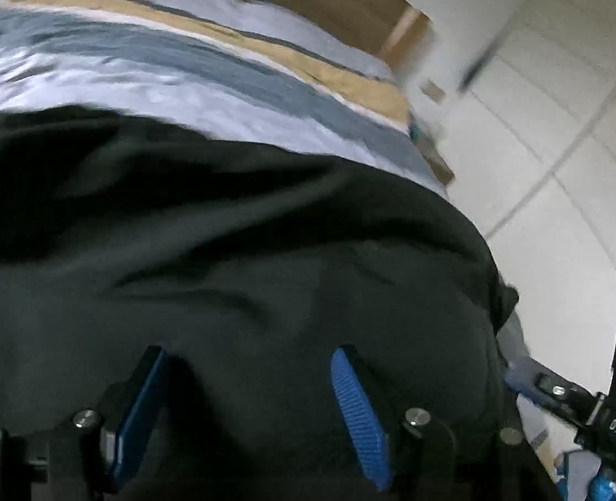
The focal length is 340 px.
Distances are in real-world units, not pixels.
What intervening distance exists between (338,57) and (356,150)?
24.88 inches

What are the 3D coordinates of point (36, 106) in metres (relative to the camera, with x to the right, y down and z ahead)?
(-0.380, -0.218, 0.344)

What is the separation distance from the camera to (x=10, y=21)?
17.32 inches

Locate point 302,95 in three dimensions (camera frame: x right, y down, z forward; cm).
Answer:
(-0.4, -42.5, 87.4)

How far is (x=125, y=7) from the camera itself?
0.748 meters

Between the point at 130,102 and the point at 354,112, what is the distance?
2.568 ft

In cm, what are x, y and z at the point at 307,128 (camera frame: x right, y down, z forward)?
(0.4, -27.3, 73.2)

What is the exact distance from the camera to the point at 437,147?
1.906 m

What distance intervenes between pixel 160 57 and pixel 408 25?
4.223 feet

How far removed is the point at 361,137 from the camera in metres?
0.899

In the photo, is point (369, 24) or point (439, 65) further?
point (439, 65)

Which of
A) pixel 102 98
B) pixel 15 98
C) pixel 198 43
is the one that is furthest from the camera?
pixel 198 43

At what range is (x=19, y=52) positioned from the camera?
1.291 ft

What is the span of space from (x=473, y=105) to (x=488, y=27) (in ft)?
1.635

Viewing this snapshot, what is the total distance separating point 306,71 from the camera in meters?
1.078

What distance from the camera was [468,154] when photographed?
1.691 metres

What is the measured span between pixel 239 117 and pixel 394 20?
1267 mm

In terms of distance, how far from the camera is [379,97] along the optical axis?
3.997 ft

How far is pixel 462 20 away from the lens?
54.97 inches

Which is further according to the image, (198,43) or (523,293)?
(523,293)

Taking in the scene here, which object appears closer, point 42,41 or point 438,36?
point 42,41

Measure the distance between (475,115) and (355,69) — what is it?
0.895 metres

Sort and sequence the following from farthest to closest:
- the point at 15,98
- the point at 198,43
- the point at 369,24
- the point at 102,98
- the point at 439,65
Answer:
the point at 439,65 → the point at 369,24 → the point at 198,43 → the point at 102,98 → the point at 15,98
